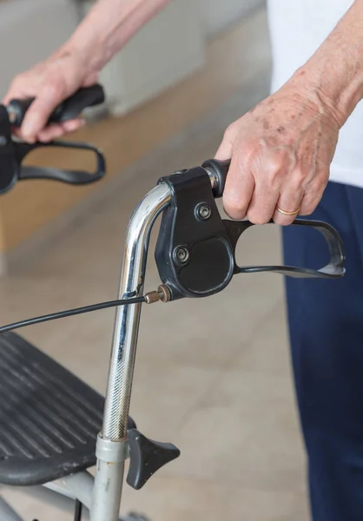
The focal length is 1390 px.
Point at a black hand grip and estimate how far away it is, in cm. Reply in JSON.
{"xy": [62, 108], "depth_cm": 175.7}
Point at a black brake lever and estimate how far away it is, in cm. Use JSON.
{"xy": [216, 238], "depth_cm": 133.7}
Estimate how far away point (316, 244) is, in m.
1.882
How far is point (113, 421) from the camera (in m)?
1.387
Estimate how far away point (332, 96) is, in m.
1.411
